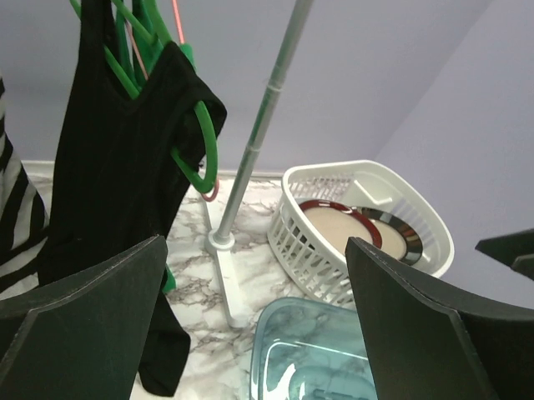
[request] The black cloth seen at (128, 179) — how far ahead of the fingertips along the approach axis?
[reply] 16.1 cm
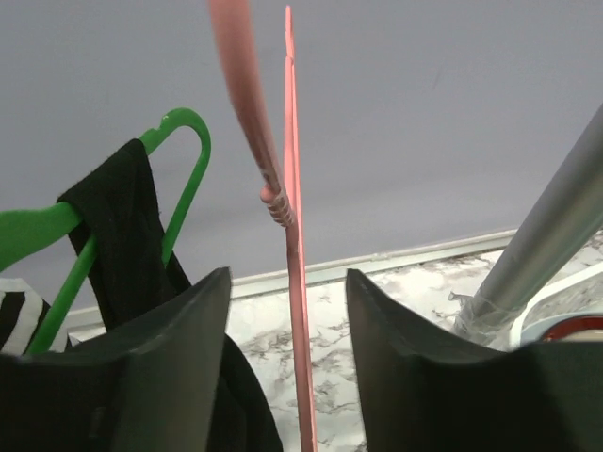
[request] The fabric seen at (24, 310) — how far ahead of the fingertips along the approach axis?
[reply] 6.7 cm
